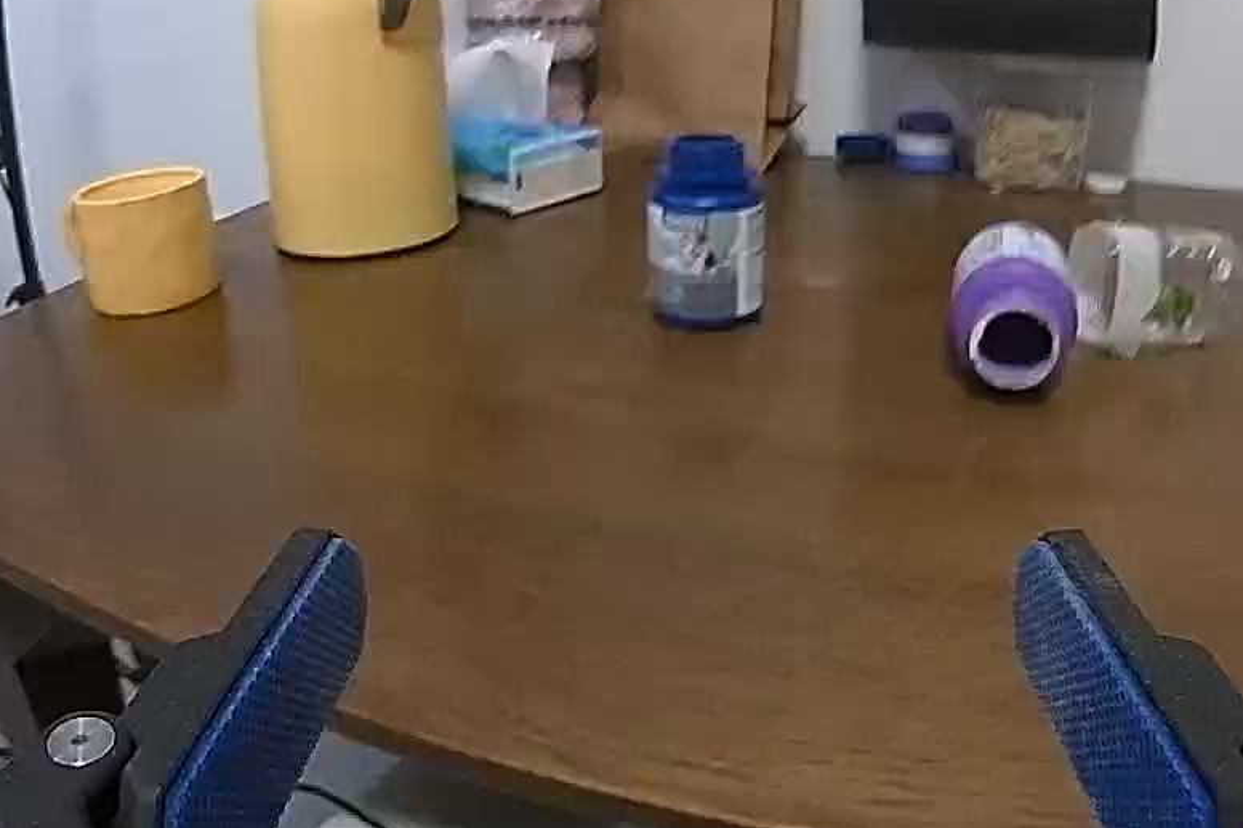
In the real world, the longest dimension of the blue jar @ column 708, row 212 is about 10.3 cm.
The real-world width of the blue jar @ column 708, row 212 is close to 6.2 cm.
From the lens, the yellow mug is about 54.3 cm away.
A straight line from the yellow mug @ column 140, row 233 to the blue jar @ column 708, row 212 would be 35.3 cm long.
